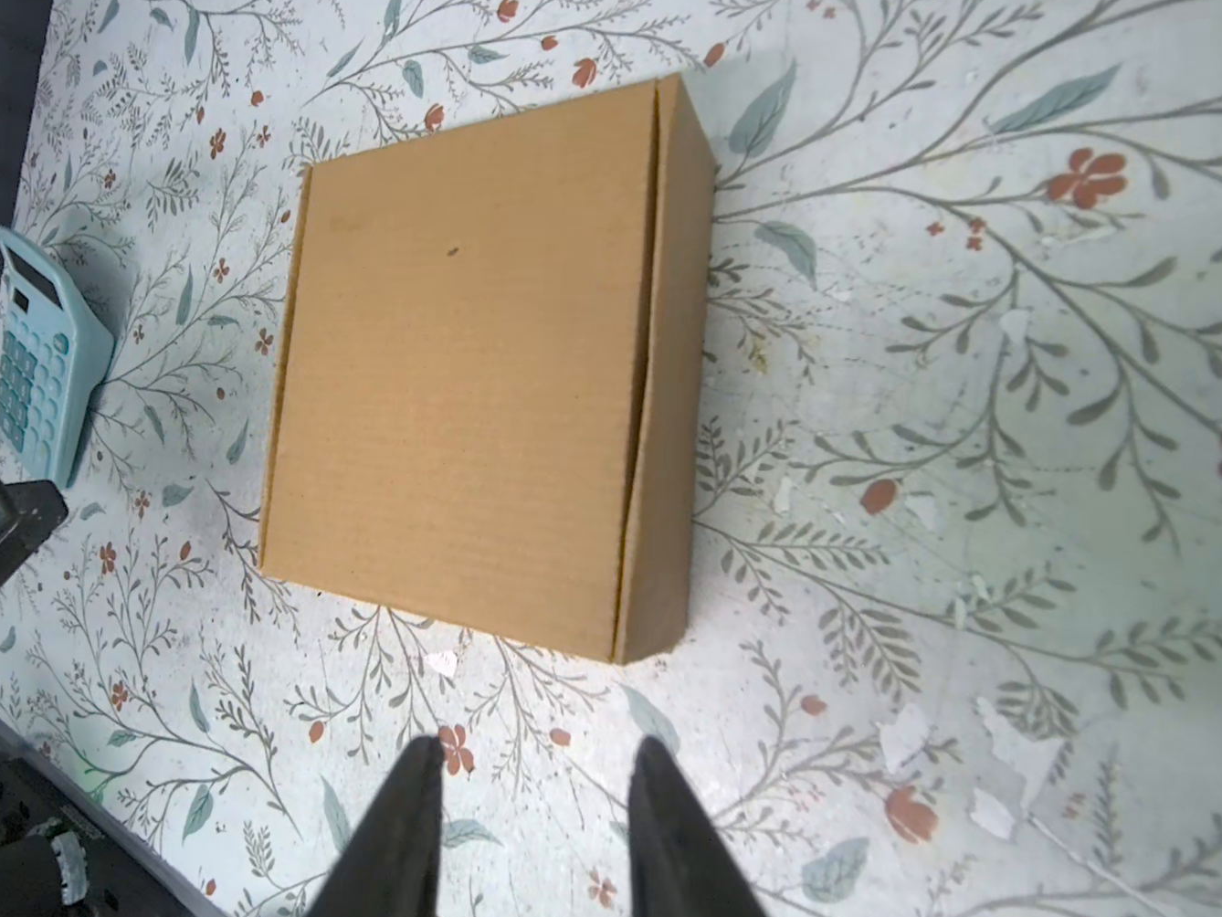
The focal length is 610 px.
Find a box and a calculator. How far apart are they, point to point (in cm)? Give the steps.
Box: pixel (479, 489), depth ≈ 18.5 cm
Calculator: pixel (58, 348), depth ≈ 40.3 cm
Gap across the image ≈ 30.4 cm
Depth gap = 40.3 − 18.5 = 21.8 cm
Total distance = √(gap across the image² + depth gap²) = √(30.4² + 21.8²) = 37.4 cm
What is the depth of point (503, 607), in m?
0.18
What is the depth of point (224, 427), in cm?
34.4
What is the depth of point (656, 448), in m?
0.17
